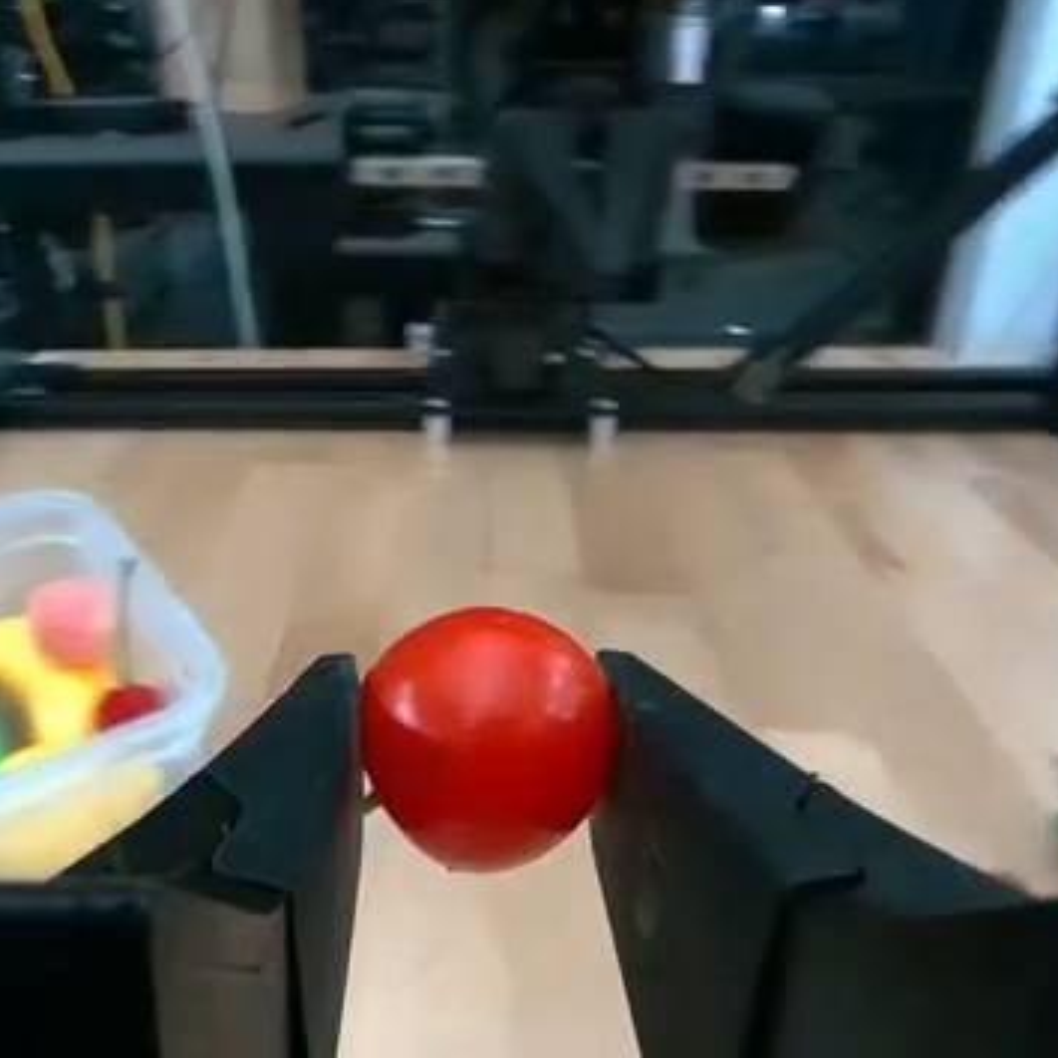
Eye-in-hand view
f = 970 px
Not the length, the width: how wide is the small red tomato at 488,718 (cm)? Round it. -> 2 cm
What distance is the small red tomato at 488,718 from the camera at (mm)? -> 82 mm
